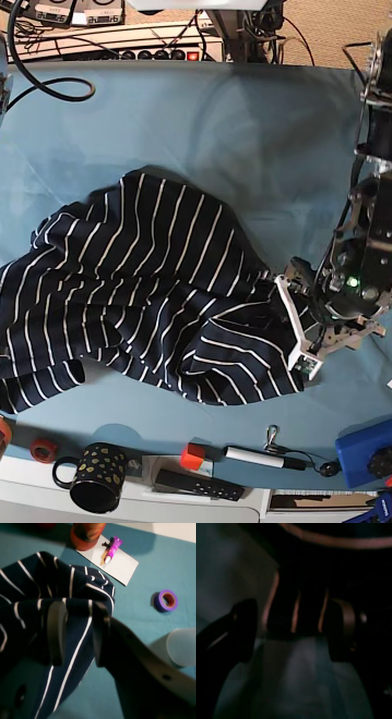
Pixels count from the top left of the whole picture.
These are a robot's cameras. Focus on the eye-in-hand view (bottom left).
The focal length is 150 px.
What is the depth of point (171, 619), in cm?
35.0
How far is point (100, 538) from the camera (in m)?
0.351
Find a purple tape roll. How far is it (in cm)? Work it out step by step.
Position in the image: (165, 600)
Edge pixels: (153, 604), (177, 598)
Apparent span = √((177 − 153)² + (604 − 598)²) = 25 px
True span ≈ 5.8 cm
Distance = focal length × true span / apparent span = 150 × 5.8 / 25 = 34.8 cm
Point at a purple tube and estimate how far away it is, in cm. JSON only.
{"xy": [112, 548], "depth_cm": 34.0}
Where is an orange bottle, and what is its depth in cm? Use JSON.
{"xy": [85, 534], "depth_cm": 28.5}
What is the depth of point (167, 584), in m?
0.372
